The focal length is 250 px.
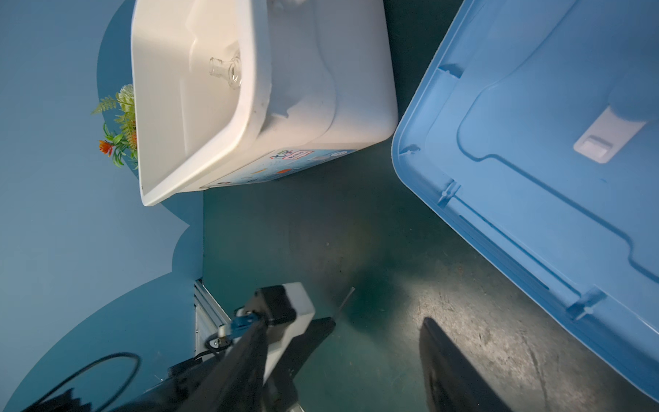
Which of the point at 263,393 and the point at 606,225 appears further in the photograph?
the point at 263,393

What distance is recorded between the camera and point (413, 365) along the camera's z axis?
254 millimetres

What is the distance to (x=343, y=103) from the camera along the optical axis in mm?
182

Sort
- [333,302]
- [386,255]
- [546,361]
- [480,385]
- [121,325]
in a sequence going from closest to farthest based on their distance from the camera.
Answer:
1. [480,385]
2. [546,361]
3. [386,255]
4. [333,302]
5. [121,325]

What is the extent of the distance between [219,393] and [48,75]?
0.754 m

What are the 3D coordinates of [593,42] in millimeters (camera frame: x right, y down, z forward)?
(161, -93, 139)

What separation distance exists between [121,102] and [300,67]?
0.493 metres

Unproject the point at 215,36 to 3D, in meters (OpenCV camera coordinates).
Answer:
(-0.158, -0.220, 0.336)

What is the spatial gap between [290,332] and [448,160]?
0.620ft

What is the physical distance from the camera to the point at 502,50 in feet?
0.566

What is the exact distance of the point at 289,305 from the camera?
198 millimetres

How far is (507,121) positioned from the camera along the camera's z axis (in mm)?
175

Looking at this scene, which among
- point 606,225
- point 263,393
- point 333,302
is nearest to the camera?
point 606,225

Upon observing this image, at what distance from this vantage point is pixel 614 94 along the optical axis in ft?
0.445

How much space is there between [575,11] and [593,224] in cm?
12.6

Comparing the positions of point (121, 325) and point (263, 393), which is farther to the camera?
point (121, 325)

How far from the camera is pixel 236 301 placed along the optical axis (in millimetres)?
570

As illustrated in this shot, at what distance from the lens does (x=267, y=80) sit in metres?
0.112

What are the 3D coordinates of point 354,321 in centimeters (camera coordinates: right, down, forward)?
(3.2, 13.2, 30.9)

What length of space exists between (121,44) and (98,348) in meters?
0.692

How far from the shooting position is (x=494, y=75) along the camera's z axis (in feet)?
0.584

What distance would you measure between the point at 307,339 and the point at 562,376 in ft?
0.658

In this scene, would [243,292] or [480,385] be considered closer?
[480,385]
